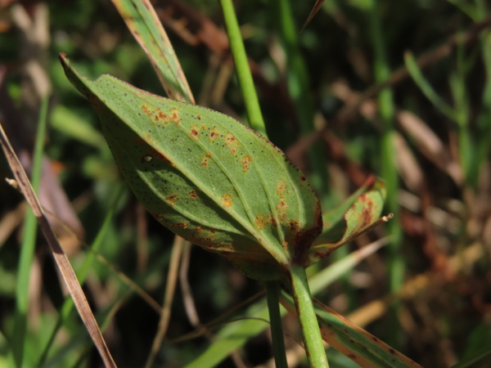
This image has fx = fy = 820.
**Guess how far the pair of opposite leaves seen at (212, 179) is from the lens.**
9.8 centimetres

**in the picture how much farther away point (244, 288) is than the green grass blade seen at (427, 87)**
4.3 centimetres

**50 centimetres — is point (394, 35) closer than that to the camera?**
Yes

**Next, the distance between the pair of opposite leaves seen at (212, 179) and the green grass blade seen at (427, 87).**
9.0 centimetres

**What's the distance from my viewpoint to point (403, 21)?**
21.2 centimetres

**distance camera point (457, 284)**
19.0 centimetres

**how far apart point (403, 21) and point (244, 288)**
8.1 centimetres

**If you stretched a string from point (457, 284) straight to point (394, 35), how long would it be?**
6.7 centimetres

